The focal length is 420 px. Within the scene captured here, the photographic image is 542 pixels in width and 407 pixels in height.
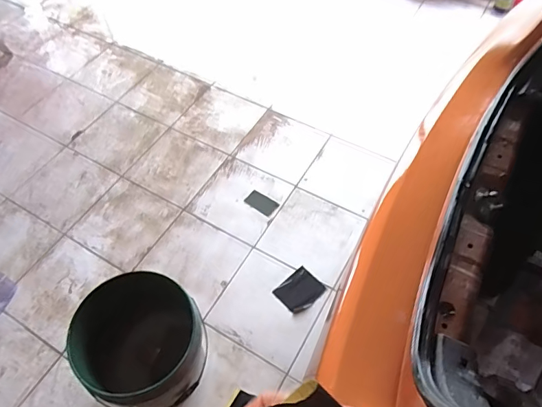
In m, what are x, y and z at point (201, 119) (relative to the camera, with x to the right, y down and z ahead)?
(-0.295, -0.357, 1.791)

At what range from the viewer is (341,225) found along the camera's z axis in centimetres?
147.9

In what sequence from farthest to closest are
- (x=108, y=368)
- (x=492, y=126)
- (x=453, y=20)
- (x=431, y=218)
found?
(x=453, y=20) > (x=108, y=368) > (x=492, y=126) > (x=431, y=218)

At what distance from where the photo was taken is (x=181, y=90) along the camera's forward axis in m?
1.87

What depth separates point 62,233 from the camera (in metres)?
1.48

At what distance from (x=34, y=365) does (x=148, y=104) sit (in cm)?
109.9

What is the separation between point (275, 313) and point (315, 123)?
0.83m

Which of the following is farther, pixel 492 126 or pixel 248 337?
pixel 248 337

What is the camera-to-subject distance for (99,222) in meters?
1.50

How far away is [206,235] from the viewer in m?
1.47

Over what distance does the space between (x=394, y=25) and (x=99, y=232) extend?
176.7 cm

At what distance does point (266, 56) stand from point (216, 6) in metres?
0.47

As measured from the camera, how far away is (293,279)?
138.6 cm

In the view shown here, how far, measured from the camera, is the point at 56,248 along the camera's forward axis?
1448 millimetres

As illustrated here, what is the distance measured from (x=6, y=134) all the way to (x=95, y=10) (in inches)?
33.94

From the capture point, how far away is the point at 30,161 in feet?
5.46

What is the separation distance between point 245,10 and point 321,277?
1.57m

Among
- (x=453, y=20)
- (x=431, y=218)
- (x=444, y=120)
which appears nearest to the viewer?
(x=431, y=218)

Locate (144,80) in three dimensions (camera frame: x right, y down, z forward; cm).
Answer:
(-57.8, -56.0, 192.1)

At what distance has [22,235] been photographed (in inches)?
57.86

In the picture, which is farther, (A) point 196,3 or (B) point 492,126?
(A) point 196,3

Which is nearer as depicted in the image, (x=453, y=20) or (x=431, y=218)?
(x=431, y=218)

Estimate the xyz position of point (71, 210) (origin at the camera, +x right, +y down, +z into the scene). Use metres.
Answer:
(-0.728, 0.024, 1.529)
